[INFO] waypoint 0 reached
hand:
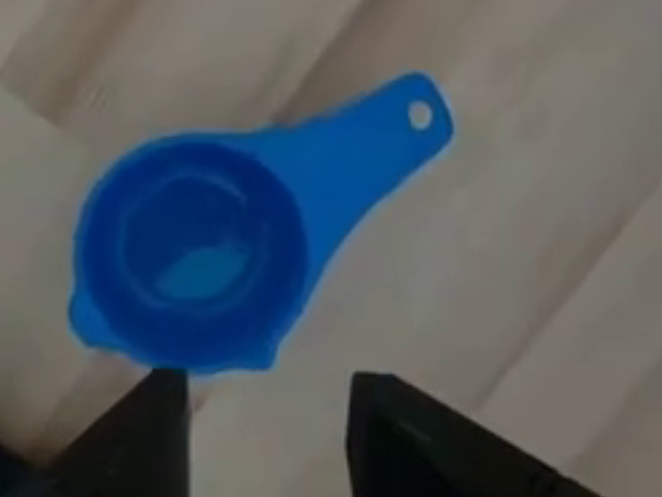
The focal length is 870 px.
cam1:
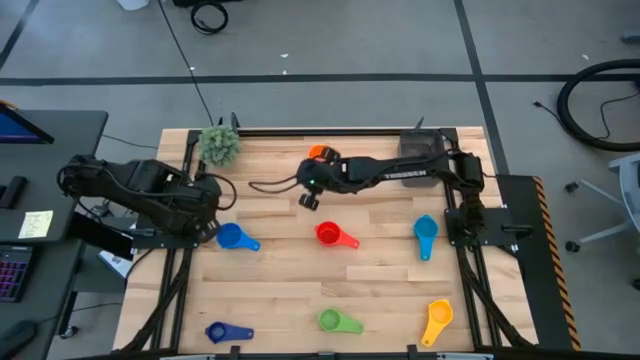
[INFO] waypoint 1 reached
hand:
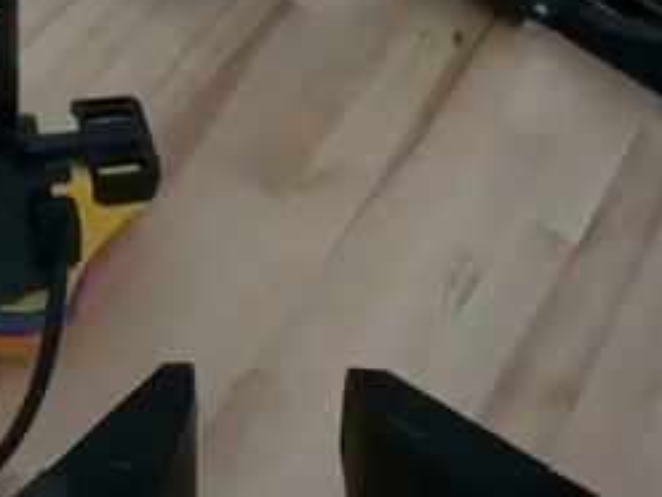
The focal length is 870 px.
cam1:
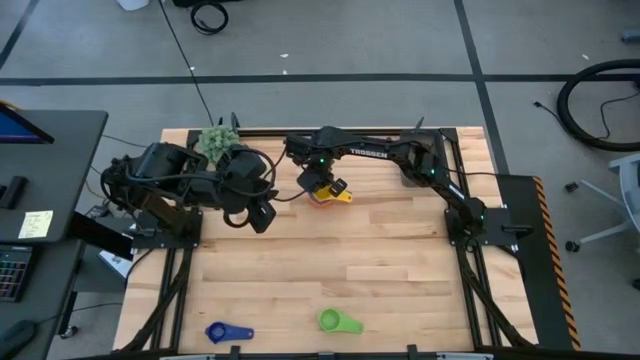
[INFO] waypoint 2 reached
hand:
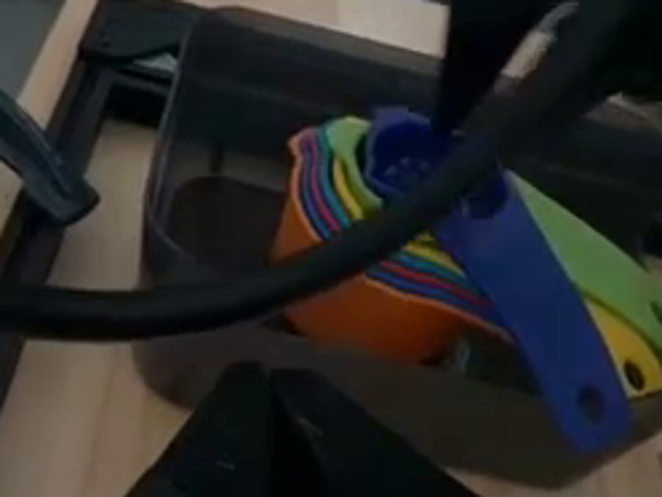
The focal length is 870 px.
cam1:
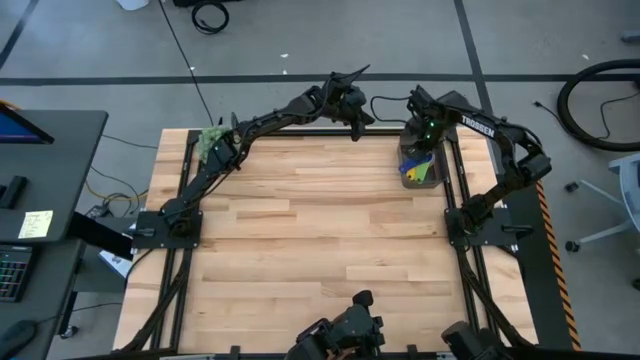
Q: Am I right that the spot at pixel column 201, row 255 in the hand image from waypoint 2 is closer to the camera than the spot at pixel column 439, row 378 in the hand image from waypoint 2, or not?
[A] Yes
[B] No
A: B
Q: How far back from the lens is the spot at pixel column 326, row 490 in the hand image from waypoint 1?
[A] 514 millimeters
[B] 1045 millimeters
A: A
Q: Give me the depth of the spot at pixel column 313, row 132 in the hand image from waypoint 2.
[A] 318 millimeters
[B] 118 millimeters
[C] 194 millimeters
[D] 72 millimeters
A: A
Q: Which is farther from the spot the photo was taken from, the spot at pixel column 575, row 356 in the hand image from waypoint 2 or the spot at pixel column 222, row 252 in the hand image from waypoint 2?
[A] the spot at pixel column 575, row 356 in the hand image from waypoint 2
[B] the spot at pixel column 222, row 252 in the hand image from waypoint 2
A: B
